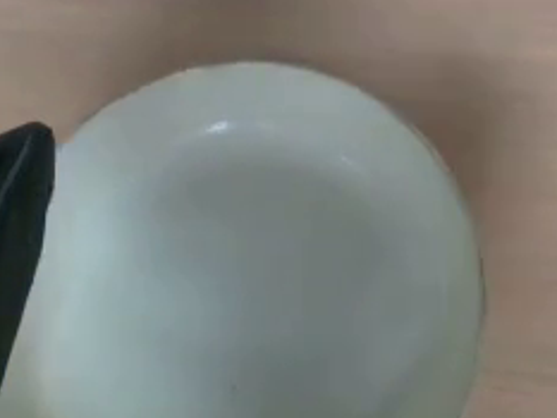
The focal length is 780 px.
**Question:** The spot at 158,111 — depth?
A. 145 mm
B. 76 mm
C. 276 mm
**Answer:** C.

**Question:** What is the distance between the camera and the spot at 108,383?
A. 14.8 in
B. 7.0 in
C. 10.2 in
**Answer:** C.

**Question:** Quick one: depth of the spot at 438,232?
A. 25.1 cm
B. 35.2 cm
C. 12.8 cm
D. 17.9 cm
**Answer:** A.

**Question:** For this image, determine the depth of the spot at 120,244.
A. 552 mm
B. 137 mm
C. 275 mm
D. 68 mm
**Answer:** C.

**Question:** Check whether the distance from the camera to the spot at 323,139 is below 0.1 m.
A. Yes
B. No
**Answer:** B.

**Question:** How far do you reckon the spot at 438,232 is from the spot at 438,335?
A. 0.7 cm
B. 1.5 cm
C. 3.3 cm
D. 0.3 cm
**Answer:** C.

